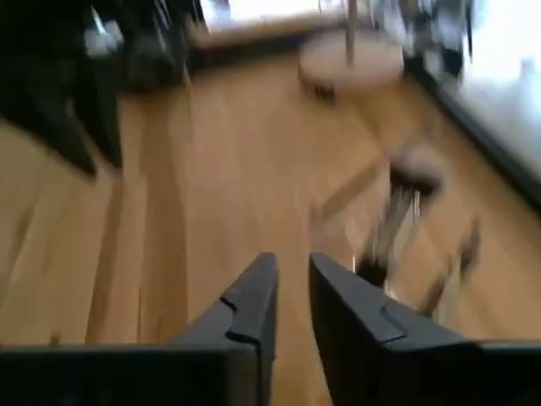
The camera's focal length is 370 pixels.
<question>How much distance separates the camera from pixel (86, 81) in cm? Leave out the unit.</question>
<answer>24.6</answer>
<question>How far does pixel (418, 99) lie from the point of view of this shot in cm? Leave out the unit.</question>
<answer>47.2</answer>
<question>which one closer to camera, pixel (250, 45) or pixel (452, 148)?</question>
<answer>pixel (452, 148)</answer>
